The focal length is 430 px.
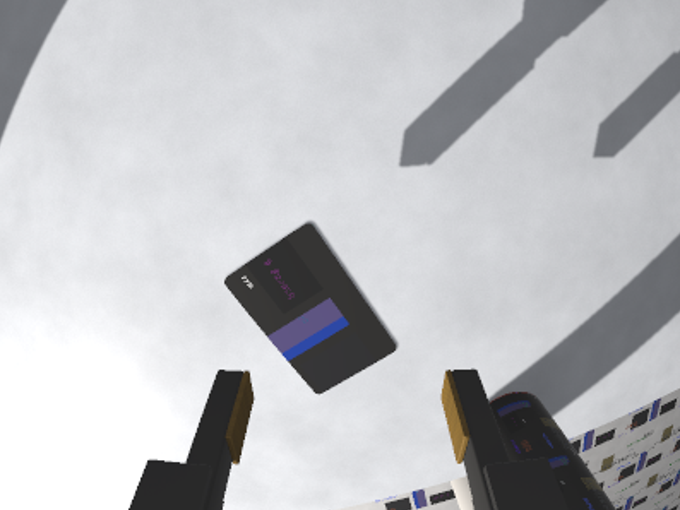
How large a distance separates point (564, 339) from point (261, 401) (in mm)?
188

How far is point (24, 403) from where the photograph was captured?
227 mm

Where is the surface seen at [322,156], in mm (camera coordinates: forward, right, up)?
(195, -8, 46)

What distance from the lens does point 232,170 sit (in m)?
0.194

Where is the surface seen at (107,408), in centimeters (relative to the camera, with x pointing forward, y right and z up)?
(23.1, -14.9, -9.4)

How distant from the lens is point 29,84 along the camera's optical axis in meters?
0.170

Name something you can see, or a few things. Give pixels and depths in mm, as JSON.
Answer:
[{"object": "card", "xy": [310, 310], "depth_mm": 218}, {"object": "can", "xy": [578, 488], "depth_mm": 160}]

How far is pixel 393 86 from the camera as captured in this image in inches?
7.36

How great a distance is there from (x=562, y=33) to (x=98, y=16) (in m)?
0.231

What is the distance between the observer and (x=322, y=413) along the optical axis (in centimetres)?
24.0

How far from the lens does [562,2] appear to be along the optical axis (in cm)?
17.5

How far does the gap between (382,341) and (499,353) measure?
0.238ft

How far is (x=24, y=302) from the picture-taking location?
20.5 centimetres

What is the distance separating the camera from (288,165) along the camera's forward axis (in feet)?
0.641

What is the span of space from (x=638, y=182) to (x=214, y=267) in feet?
0.797
